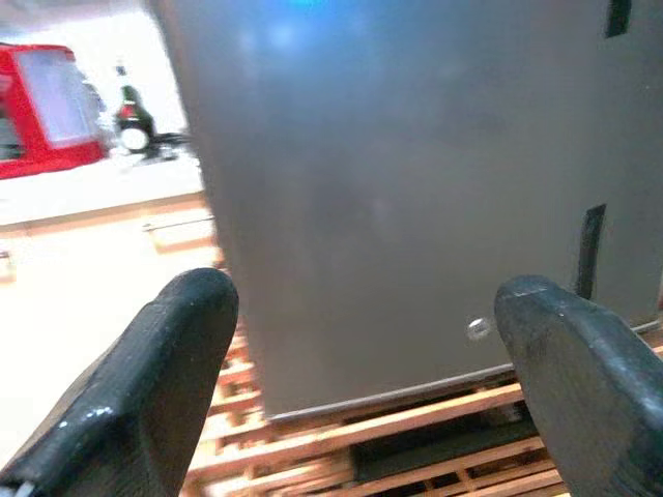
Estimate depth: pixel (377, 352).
13.3 inches
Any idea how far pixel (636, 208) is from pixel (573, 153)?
3.2 inches
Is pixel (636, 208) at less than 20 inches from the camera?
yes
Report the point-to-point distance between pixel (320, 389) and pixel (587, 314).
11.8 inches
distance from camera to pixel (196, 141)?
9.8 inches
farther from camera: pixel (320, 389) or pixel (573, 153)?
pixel (320, 389)
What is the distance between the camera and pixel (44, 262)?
31.5 inches
